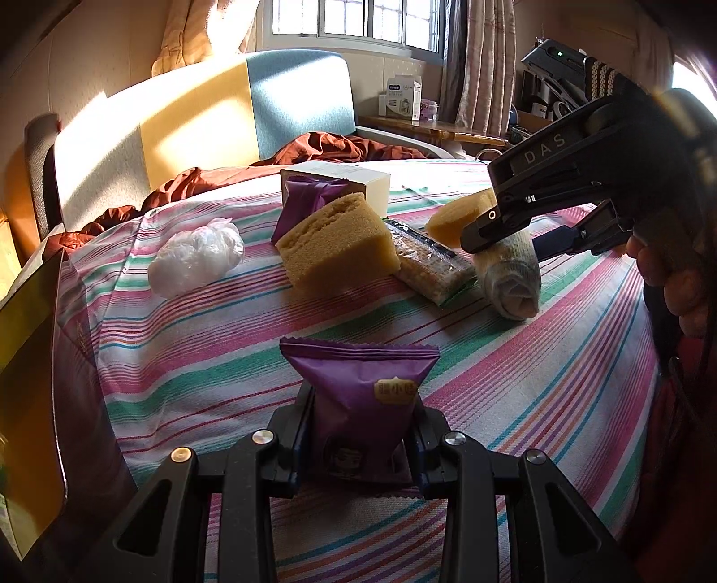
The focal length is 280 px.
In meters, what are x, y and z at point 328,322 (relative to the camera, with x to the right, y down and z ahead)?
(-0.016, 0.005, 0.159)

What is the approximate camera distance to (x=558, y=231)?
0.151 meters

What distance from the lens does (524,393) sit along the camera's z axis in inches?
4.88

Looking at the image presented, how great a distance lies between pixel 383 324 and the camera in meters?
0.160

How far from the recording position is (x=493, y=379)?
0.131 meters

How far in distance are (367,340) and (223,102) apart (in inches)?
36.14

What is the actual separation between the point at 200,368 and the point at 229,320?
0.037m

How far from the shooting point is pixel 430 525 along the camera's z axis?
3.17 inches

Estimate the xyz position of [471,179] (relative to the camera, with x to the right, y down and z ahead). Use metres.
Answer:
(0.202, -0.236, 0.413)

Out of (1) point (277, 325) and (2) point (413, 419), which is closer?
(2) point (413, 419)

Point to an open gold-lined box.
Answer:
(28,358)

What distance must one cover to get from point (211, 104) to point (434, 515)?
1.011 metres

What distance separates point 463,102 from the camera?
3.761ft

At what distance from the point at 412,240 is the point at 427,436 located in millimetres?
148

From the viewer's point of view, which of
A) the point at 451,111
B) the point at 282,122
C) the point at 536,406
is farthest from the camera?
the point at 451,111

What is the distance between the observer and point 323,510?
86 mm

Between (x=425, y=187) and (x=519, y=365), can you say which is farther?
(x=425, y=187)

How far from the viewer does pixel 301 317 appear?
0.531 feet

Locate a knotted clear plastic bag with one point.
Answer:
(196, 257)
